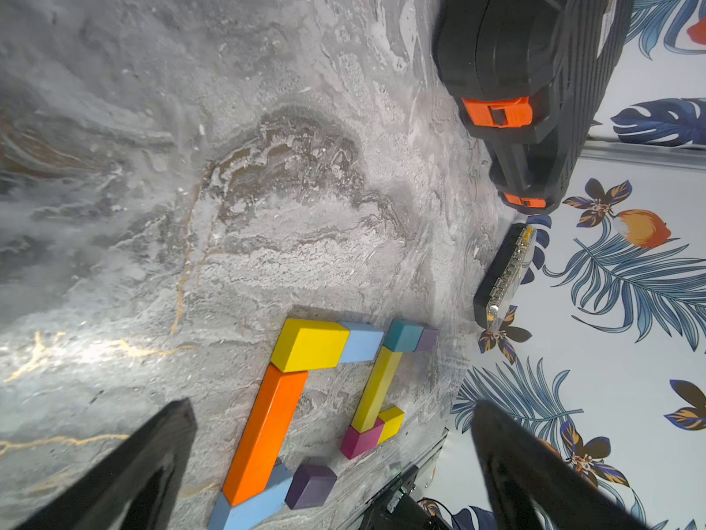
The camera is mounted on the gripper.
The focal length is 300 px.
> State the lateral offset of the teal block with respect to the gripper tips. In centimeters, please.
7.7 to the right
> Compute the depth of the teal block in camera coordinates. In centimeters, please. Number only.
31.9
